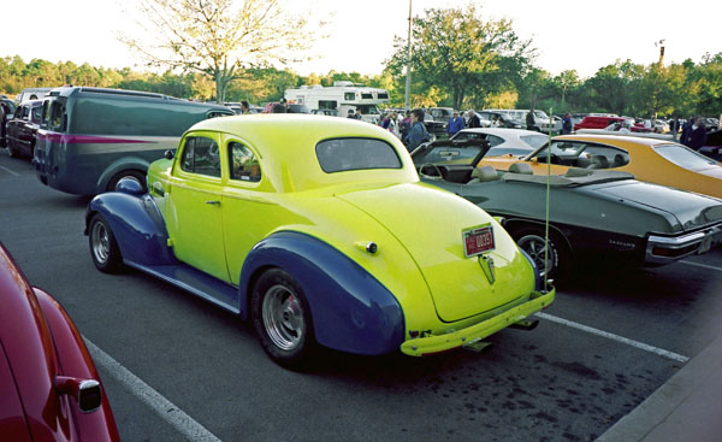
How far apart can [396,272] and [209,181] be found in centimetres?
208

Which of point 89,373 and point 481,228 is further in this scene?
point 481,228

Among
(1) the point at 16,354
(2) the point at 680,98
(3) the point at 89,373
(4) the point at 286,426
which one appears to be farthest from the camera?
(2) the point at 680,98

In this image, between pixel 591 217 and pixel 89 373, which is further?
pixel 591 217

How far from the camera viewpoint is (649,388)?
3637 mm

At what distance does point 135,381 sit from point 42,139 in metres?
8.13

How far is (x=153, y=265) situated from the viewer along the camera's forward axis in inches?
202

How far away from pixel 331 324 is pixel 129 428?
1.29m

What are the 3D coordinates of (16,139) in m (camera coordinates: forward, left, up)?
(16.59, 10.64, 2.52)

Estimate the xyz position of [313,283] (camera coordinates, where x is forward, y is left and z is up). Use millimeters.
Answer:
(3373, 298, -392)

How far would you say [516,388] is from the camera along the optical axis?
362 centimetres

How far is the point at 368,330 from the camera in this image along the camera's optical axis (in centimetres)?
317

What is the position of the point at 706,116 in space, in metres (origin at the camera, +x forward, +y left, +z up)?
(52.62, -33.85, 10.24)

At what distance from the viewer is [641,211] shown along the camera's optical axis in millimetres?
5023

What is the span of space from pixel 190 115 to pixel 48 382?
980 centimetres

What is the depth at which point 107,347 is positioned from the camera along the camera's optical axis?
13.5 ft

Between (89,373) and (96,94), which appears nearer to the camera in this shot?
(89,373)

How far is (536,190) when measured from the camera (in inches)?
224

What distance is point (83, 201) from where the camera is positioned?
417 inches

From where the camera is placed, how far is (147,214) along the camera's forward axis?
5.39m

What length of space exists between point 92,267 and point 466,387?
456 cm

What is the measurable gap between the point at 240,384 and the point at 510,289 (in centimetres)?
197

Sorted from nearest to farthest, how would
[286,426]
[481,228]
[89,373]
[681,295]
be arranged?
1. [89,373]
2. [286,426]
3. [481,228]
4. [681,295]
